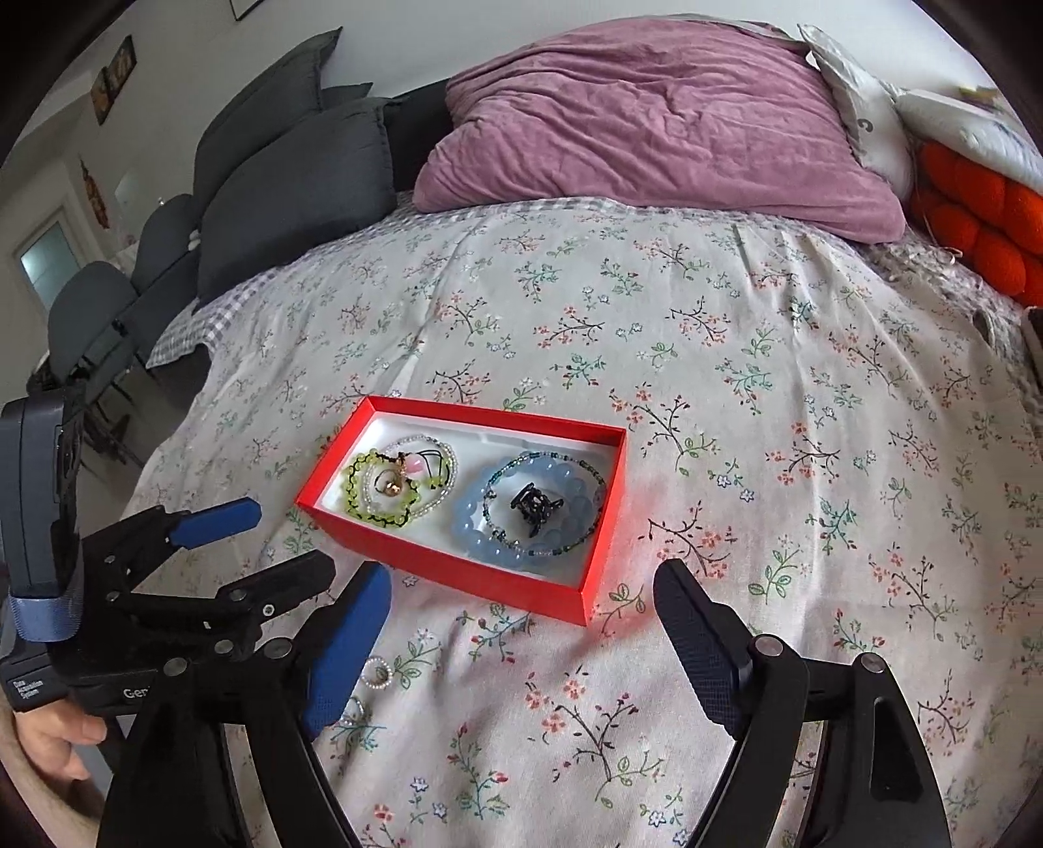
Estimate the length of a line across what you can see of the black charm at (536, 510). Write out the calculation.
Real span ≈ 2.1 cm
Edges: (517, 493), (548, 520)
Span in the image = sqrt((548 - 517)^2 + (520 - 493)^2) = 41 px
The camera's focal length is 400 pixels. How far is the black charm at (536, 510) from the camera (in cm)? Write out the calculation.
Distance from the camera = focal length * real span / span in the image = 400 * 2.1 / 41 = 20.5 cm
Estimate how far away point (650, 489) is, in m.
0.241
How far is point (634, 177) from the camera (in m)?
0.455
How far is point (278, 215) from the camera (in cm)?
64.2
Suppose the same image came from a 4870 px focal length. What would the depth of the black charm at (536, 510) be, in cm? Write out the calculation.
Distance from the camera = focal length * real span / span in the image = 4870 * 2.1 / 41 = 249.4 cm
